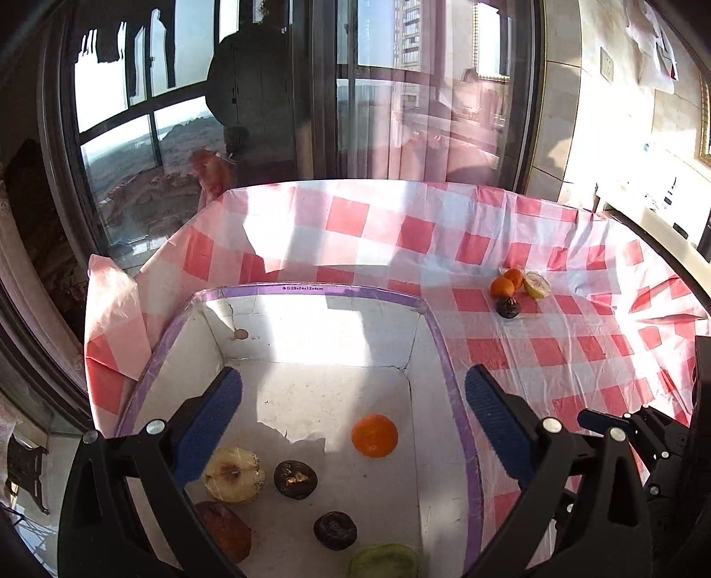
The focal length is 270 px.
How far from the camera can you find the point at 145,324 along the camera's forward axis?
0.635ft

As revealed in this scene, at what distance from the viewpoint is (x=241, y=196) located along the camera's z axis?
0.366 meters

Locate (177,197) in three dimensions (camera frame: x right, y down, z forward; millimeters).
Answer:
(-1137, -613, 1420)

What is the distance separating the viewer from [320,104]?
0.342 m

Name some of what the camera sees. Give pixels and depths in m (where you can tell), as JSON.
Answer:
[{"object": "brown fruit", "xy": [225, 531]}, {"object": "purple-rimmed white box", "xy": [449, 382], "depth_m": 0.197}, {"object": "green cut fruit", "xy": [385, 561]}, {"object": "pale cut fruit", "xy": [233, 473], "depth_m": 0.198}]

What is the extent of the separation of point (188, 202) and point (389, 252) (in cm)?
158.9

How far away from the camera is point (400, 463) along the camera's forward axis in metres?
0.241

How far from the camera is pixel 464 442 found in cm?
15.9

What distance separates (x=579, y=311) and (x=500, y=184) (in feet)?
1.384

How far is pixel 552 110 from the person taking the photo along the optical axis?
412mm

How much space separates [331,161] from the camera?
41.1 centimetres

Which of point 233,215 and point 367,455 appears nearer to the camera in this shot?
point 367,455

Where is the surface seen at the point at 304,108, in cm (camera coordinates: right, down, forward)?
(-7.6, -28.1, 34.7)

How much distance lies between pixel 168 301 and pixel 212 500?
8.38 inches

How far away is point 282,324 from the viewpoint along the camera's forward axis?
0.983ft

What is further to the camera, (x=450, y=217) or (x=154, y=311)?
(x=450, y=217)

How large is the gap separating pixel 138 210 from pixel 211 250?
1.552 meters

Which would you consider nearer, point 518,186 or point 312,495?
point 312,495
